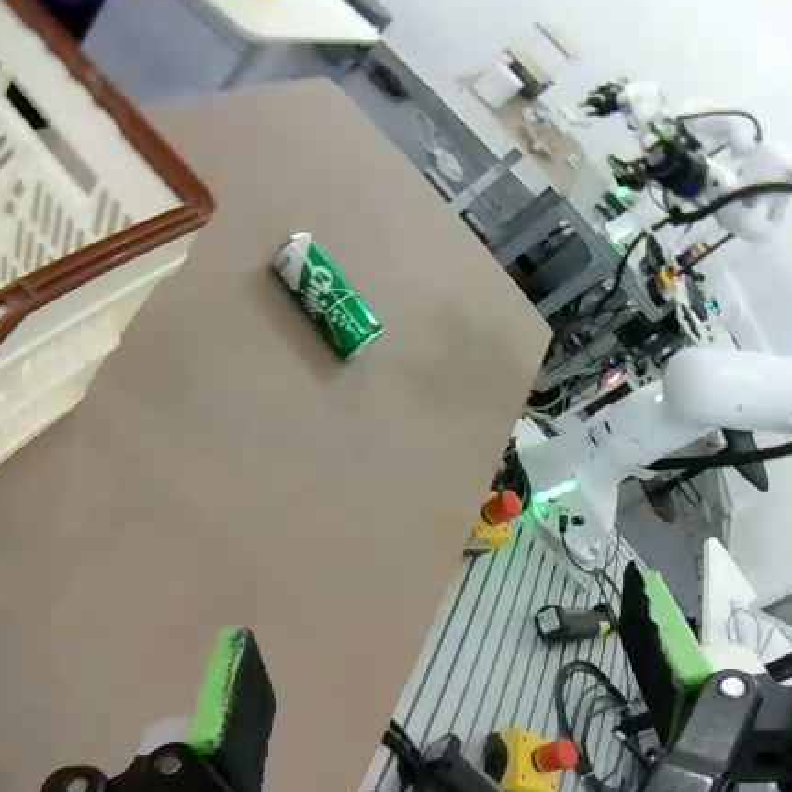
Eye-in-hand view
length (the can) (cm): 13.1
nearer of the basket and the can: basket
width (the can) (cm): 5.4
